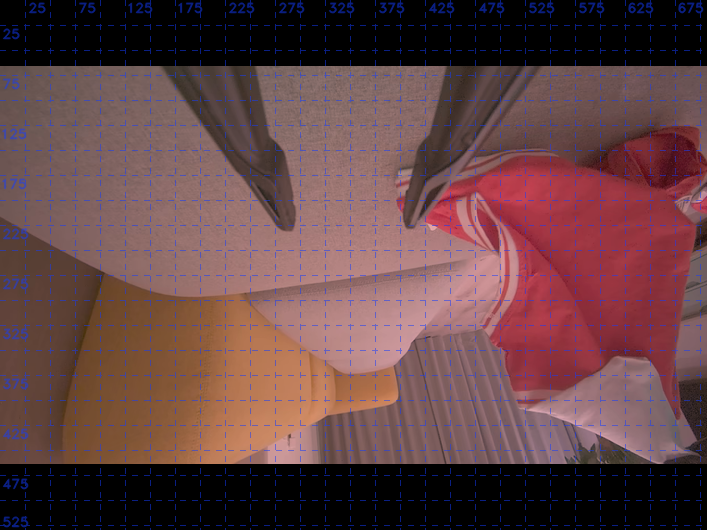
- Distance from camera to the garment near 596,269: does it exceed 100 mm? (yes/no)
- yes
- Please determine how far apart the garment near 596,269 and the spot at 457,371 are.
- approximately 3874 mm
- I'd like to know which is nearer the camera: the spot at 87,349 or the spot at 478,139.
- the spot at 478,139
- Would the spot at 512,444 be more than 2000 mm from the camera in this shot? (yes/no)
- yes
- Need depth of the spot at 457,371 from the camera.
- approximately 3530 mm
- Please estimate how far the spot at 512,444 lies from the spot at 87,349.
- approximately 4163 mm
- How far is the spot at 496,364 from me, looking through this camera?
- approximately 3523 mm
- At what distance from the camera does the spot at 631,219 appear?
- approximately 205 mm
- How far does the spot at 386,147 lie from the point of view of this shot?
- approximately 226 mm
